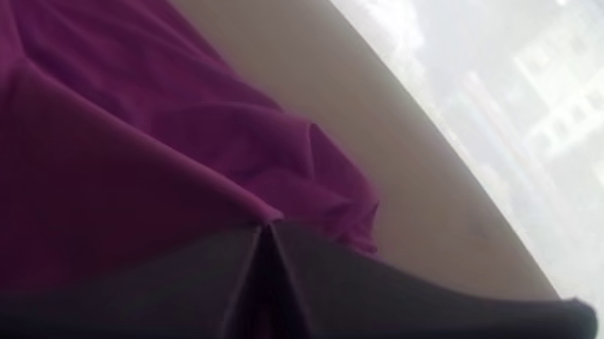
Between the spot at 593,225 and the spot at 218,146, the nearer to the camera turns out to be the spot at 218,146.
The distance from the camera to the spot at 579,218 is 22.7 inches.
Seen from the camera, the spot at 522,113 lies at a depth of 23.1 inches.
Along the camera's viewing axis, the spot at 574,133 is 21.4 inches out.
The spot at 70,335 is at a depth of 1.5 inches.
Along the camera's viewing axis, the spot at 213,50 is 14.5 inches out.
